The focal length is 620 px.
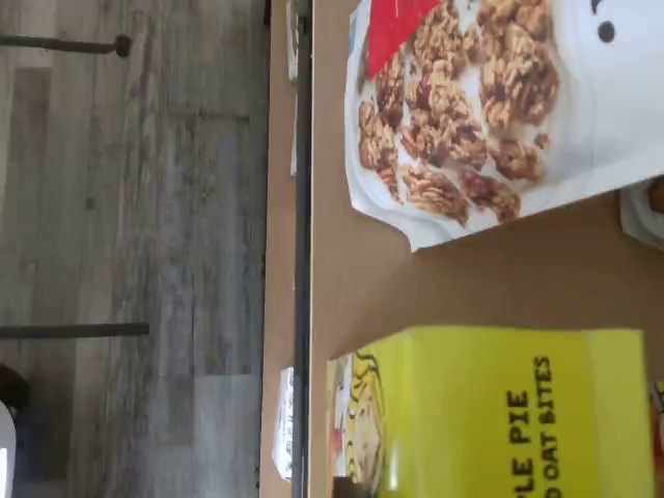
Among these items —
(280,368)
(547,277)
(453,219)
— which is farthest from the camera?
(280,368)

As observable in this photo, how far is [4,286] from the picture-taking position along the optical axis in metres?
0.943

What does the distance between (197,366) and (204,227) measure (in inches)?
8.65

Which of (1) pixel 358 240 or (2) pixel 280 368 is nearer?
(1) pixel 358 240

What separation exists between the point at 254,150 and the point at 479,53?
35.06 inches

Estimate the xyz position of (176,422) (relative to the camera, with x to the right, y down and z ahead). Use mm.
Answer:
(-245, 242, 938)

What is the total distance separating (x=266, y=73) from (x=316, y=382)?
898 millimetres

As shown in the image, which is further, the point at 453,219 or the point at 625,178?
the point at 453,219

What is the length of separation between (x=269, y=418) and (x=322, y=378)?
0.658 meters

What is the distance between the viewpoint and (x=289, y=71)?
0.986 metres

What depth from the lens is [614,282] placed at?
29.5 cm

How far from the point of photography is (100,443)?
917 mm

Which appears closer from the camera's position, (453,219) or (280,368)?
(453,219)

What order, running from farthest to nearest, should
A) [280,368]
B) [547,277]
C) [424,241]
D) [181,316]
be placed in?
[181,316] → [280,368] → [547,277] → [424,241]

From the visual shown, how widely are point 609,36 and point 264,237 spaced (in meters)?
0.894

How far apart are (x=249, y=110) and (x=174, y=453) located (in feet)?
1.837

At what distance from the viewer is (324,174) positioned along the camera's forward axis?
0.934ft

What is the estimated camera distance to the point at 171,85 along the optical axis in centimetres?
104.3

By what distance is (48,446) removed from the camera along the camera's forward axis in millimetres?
907

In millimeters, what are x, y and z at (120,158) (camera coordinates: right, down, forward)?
(-352, -163, 1007)

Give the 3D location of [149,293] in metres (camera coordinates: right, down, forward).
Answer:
(-0.296, 0.051, 0.970)

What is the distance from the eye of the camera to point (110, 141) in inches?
39.76

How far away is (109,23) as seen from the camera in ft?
3.448
